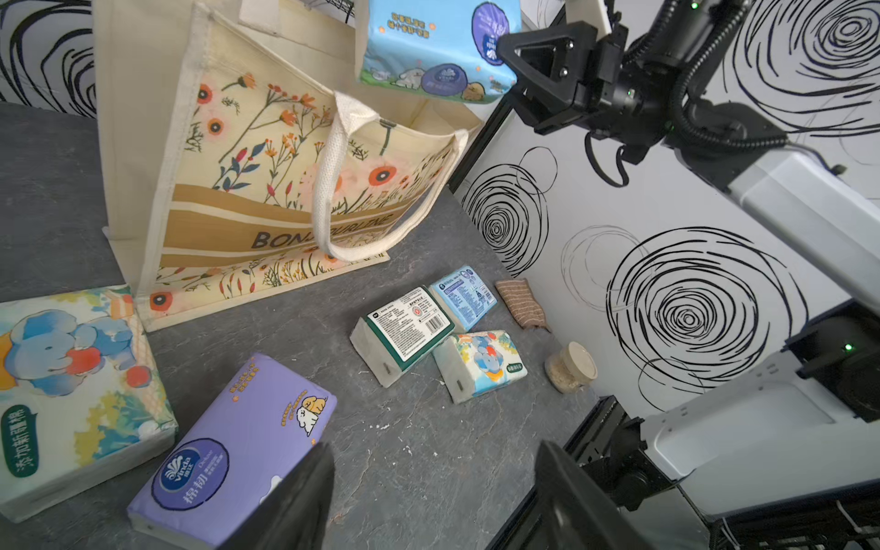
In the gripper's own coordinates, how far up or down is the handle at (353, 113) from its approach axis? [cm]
up: 8.8 cm

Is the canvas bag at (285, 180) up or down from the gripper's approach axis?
up

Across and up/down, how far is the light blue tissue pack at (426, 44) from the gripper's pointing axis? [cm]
left: 0.8 cm, then up: 13.4 cm

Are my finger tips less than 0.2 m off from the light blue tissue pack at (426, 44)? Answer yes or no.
no

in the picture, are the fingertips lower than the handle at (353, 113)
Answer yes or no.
yes

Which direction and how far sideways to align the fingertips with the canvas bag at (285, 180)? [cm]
left: 13.5 cm

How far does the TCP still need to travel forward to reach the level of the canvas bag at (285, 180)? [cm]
22.1 cm

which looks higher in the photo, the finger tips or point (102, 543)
the finger tips

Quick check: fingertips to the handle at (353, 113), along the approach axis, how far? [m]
0.197 m

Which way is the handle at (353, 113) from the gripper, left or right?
left

